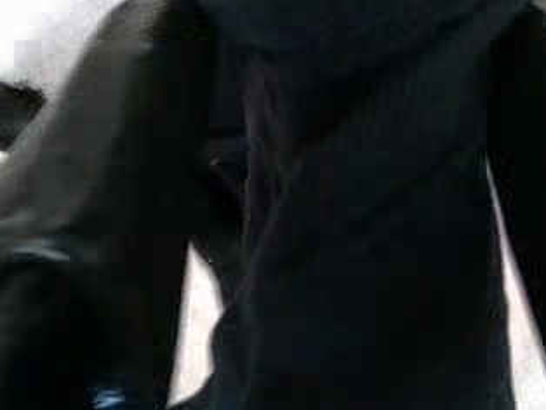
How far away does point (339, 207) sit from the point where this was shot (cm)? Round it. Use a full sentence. The estimated depth of point (339, 207) from the camera is 8 cm.
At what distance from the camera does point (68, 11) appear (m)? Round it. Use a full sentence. Measured from the camera, point (68, 11) is 0.73 m away.
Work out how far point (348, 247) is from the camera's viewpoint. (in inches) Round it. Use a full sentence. The distance from the camera to point (348, 247) is 3 in.
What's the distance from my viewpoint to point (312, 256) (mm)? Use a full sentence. The distance from the camera to point (312, 256) is 86 mm.
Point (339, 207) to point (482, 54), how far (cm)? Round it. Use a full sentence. As the crow flies, point (339, 207) to point (482, 54) is 2 cm.
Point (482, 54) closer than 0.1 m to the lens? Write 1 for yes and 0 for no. 1
